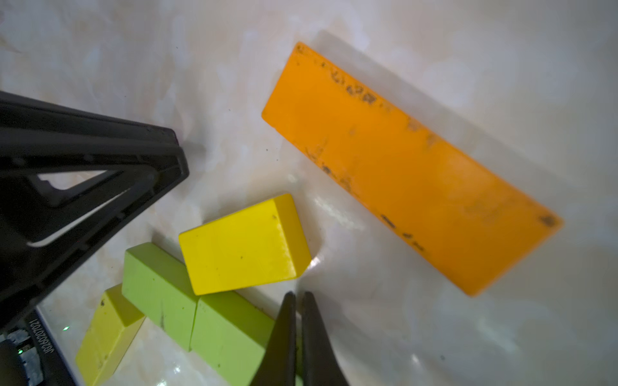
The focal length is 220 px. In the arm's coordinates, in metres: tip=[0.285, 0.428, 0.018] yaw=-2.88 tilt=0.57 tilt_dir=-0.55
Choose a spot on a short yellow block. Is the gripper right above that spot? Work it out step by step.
Short yellow block: at (244, 243)
Going straight down, the gripper lands at: (308, 304)
Offset right in the image ~ -0.023 m
Offset up in the image ~ 0.028 m
Image right, in the arm's axes = (cos(yaw), sin(yaw)) = (cos(-2.88), sin(-2.88)) = (-0.966, -0.259)
Image up, in the arm's axes = (-sin(yaw), cos(yaw)) = (0.259, -0.966)
Move = offset right * image right + offset up * image up = -0.023 * (-0.966, -0.259) + 0.028 * (0.259, -0.966) = (0.029, -0.021) m
New position = tip + move = (0.285, 0.428) + (0.029, -0.021) = (0.314, 0.407) m
Length of the move = sqrt(0.029**2 + (-0.021)**2) = 0.036 m
Lined up (within 0.02 m)? 0.036 >= 0.02, so no
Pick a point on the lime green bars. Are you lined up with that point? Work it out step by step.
Lime green bars: at (160, 293)
Going straight down, the gripper lands at: (308, 304)
Offset right in the image ~ -0.081 m
Offset up in the image ~ -0.006 m, after correcting for the viewing angle (in raw pixels, the point is above the landing spot)
Image right, in the arm's axes = (cos(yaw), sin(yaw)) = (cos(-2.88), sin(-2.88)) = (-0.966, -0.259)
Image up, in the arm's axes = (-sin(yaw), cos(yaw)) = (0.259, -0.966)
Move = offset right * image right + offset up * image up = -0.081 * (-0.966, -0.259) + (-0.006) * (0.259, -0.966) = (0.077, 0.027) m
New position = tip + move = (0.285, 0.428) + (0.077, 0.027) = (0.362, 0.455) m
Length of the move = sqrt(0.077**2 + 0.027**2) = 0.082 m
Lined up (within 0.02 m)? 0.082 >= 0.02, so no
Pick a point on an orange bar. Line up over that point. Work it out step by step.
Orange bar: at (411, 167)
Going straight down, the gripper lands at: (308, 304)
Offset right in the image ~ 0.040 m
Offset up in the image ~ 0.058 m
Image right, in the arm's axes = (cos(yaw), sin(yaw)) = (cos(-2.88), sin(-2.88)) = (-0.966, -0.259)
Image up, in the arm's axes = (-sin(yaw), cos(yaw)) = (0.259, -0.966)
Move = offset right * image right + offset up * image up = 0.040 * (-0.966, -0.259) + 0.058 * (0.259, -0.966) = (-0.024, -0.066) m
New position = tip + move = (0.285, 0.428) + (-0.024, -0.066) = (0.261, 0.362) m
Length of the move = sqrt((-0.024)**2 + (-0.066)**2) = 0.070 m
Lined up before the move (within 0.02 m)? 0.070 >= 0.02, so no
